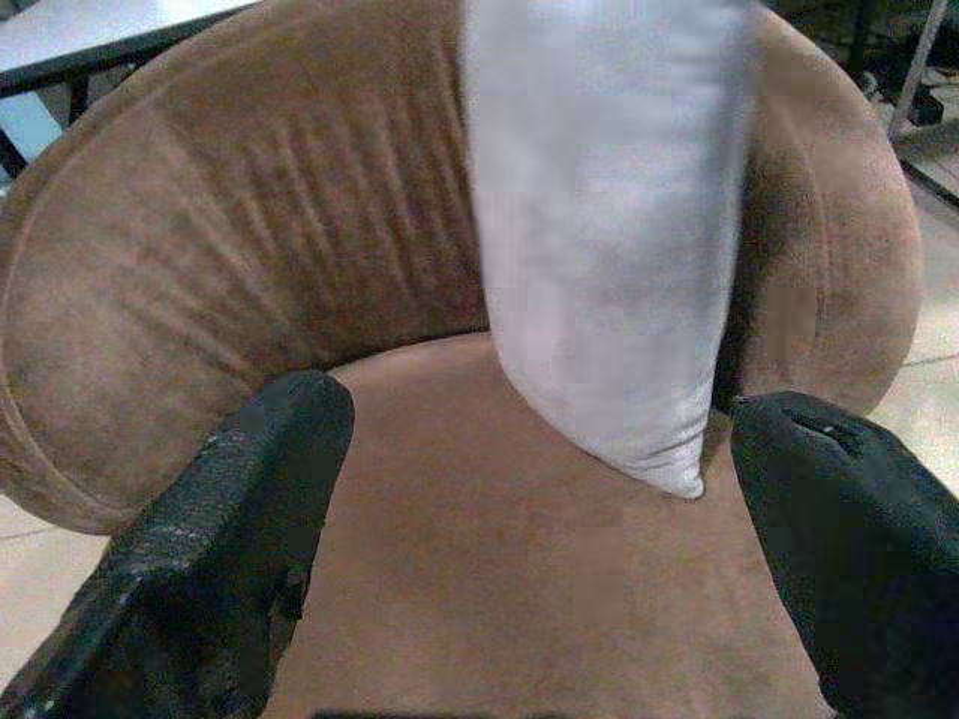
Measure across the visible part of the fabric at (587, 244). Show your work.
True size ≈ 18.8 cm
Edge pixels: (481, 241), (736, 249)
Size in pixels = √((736 − 481)² + (249 − 241)²) = 255 px
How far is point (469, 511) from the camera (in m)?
0.534
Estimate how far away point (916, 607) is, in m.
0.064
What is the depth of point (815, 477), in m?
0.079
